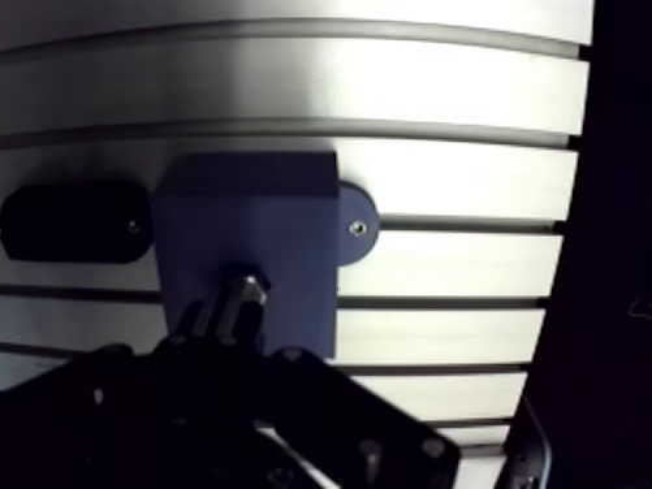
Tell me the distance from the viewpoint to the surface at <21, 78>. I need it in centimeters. Approximately 22.7 centimeters
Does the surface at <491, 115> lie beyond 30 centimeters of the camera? No
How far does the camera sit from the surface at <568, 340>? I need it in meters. Approximately 1.487 meters
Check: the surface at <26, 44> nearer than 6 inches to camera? No
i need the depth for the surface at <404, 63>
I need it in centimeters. Approximately 22.9 centimeters
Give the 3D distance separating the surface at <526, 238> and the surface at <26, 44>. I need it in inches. Approximately 11.7 inches
